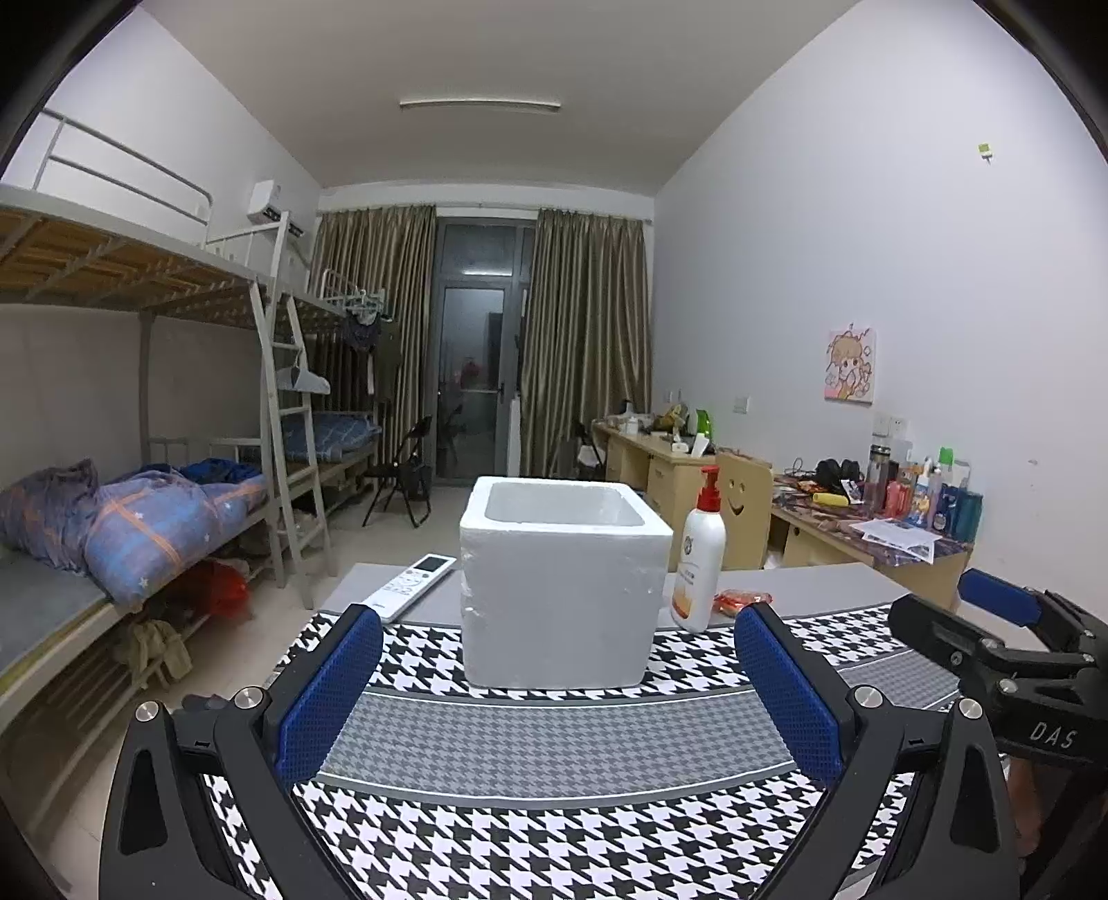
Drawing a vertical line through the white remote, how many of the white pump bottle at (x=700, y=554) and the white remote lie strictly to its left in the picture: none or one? none
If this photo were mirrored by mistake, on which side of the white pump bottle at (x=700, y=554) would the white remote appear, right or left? right
